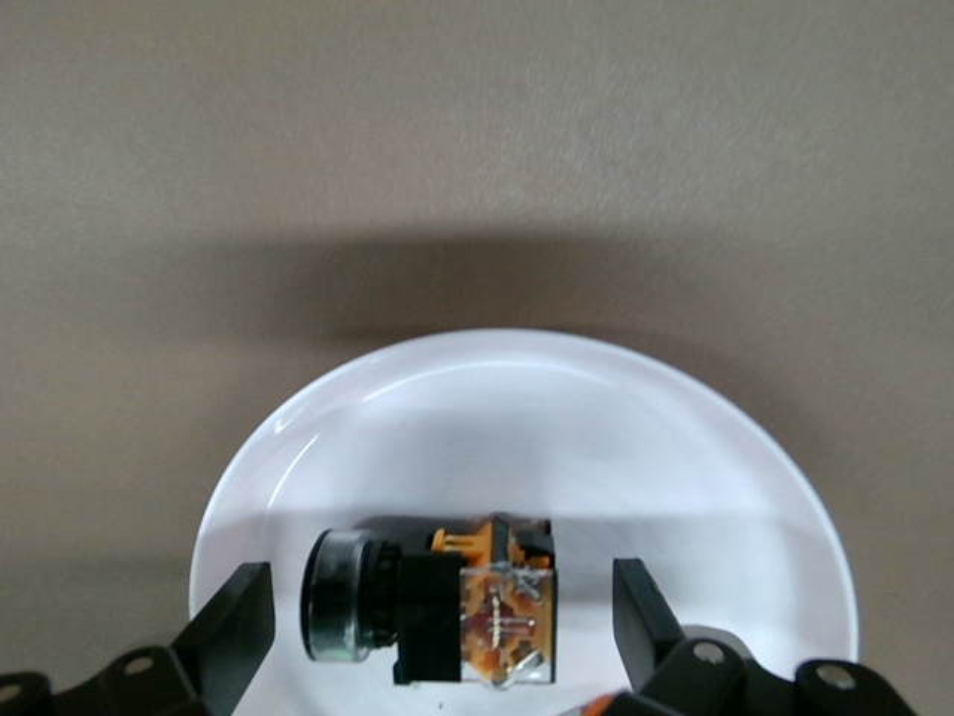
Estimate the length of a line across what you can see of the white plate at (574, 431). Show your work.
Physical span ≈ 17.2 cm
Opposite edges: (203, 522), (829, 522)
Span in pixels = 829 - 203 = 626 px
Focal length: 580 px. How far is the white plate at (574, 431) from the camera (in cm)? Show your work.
Depth = focal length × physical span / span in pixels = 580 × 17.2 / 626 = 15.9 cm
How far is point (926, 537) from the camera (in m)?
0.16
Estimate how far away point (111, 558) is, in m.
0.19
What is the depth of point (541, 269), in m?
0.16
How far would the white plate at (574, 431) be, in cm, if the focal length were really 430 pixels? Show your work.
Depth = focal length × physical span / span in pixels = 430 × 17.2 / 626 = 11.8 cm
